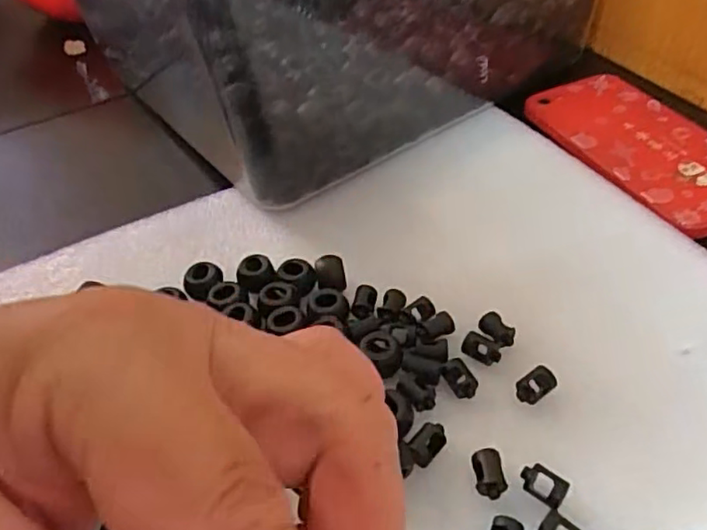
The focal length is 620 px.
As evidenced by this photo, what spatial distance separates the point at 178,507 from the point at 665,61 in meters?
0.406

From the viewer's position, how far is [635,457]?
216mm

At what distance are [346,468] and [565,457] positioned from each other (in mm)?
134

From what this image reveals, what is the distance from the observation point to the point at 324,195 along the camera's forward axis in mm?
330

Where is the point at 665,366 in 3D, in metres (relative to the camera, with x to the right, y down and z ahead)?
(0.120, 0.039, 0.237)

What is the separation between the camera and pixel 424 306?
0.850 ft

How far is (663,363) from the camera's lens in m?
0.239

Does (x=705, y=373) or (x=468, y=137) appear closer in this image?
(x=705, y=373)

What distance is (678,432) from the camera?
8.65 inches

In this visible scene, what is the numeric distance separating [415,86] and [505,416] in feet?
0.636

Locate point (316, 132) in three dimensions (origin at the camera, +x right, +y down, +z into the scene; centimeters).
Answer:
(-1.8, -6.6, 30.4)

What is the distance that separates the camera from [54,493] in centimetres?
10.4

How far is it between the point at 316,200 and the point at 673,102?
232mm

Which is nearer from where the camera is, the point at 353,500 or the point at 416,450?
the point at 353,500

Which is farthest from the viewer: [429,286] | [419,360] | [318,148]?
[318,148]

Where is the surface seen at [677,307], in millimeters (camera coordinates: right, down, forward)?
(134, 17, 254)

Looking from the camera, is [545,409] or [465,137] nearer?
[545,409]

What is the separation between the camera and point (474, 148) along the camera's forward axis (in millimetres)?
348

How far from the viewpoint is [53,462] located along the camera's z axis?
0.103 meters

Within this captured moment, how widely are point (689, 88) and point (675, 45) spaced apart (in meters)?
0.029

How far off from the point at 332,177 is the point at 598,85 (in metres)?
0.184

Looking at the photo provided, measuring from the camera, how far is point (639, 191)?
1.008ft

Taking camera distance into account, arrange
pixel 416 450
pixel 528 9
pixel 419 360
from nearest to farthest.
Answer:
pixel 416 450, pixel 419 360, pixel 528 9
